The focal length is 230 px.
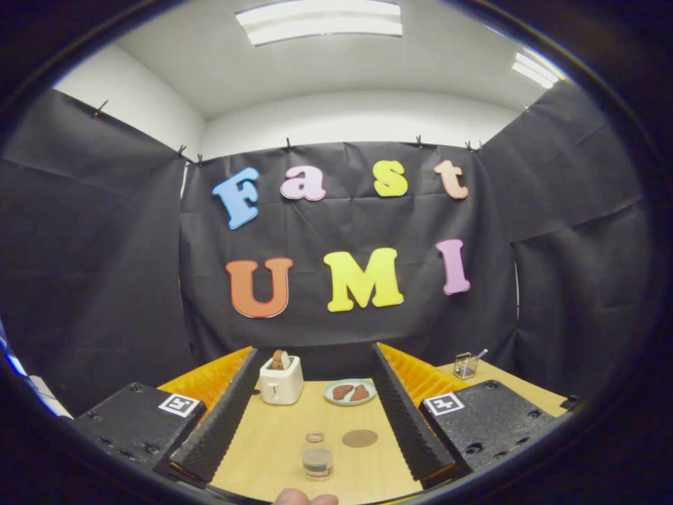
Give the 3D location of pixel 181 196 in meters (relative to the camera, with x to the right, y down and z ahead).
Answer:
(-0.847, -0.375, 1.032)

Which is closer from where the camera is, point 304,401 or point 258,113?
point 304,401

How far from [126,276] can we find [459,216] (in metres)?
1.641

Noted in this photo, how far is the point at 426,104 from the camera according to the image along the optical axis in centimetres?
175.9

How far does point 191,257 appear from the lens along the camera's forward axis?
95.1 centimetres

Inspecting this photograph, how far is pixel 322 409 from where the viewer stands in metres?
0.589

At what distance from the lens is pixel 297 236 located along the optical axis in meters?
1.053

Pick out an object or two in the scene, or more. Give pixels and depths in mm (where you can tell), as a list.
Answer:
- white toaster [281,380]: 621 mm
- wooden table [272,449]
- round brown coaster [359,438]
- small clear bottle [317,457]
- small wire basket [465,365]
- pale plate [350,391]: 700 mm

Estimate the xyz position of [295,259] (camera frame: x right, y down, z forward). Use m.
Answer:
(-0.184, 0.034, 1.021)

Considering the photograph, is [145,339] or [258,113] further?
[258,113]

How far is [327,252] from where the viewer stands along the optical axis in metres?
1.040

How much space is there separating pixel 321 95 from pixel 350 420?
2.814 metres

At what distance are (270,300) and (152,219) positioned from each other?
72.9cm

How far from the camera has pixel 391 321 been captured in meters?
0.961

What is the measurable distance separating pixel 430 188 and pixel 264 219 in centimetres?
91.1

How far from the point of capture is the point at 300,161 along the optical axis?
3.870ft

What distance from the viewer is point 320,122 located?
172.5 cm

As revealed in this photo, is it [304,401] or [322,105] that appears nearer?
[304,401]
